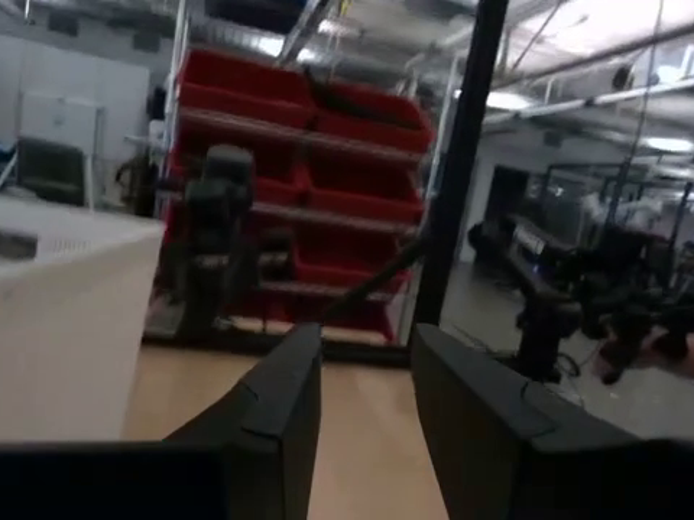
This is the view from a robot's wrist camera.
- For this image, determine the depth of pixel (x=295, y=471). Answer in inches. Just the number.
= 2.7
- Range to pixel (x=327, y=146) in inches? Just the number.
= 89.4
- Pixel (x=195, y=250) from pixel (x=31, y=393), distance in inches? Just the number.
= 12.2
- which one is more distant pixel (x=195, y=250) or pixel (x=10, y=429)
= pixel (x=195, y=250)
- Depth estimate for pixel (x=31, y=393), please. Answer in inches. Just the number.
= 8.6
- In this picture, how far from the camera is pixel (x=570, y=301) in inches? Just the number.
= 33.0
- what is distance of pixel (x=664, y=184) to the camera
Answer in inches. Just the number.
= 214.0
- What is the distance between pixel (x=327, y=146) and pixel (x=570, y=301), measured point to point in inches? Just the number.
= 64.4
